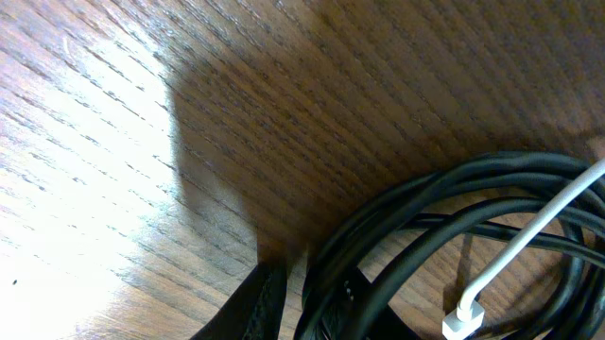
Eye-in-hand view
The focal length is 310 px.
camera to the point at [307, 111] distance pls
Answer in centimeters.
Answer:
Roughly 7.1 cm.
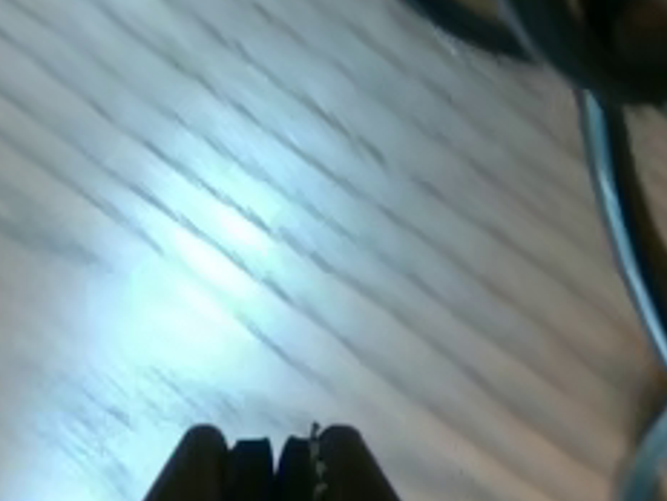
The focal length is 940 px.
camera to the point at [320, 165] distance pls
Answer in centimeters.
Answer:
Roughly 13.7 cm.
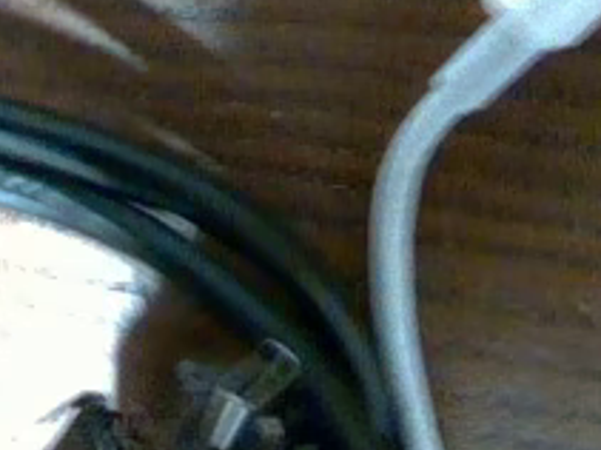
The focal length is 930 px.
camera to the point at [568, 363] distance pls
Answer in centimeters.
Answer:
Roughly 8.7 cm.
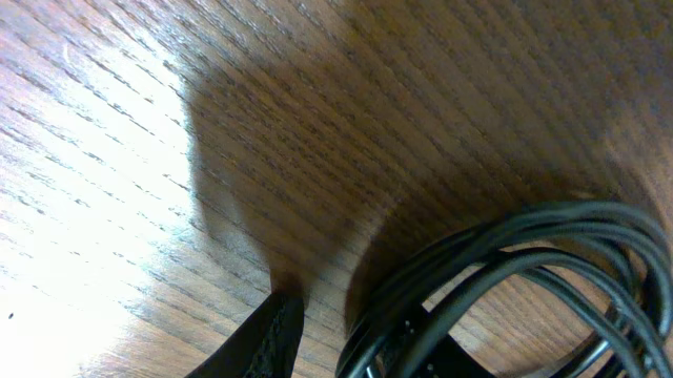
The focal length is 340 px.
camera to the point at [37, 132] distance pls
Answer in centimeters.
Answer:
Roughly 6.6 cm.
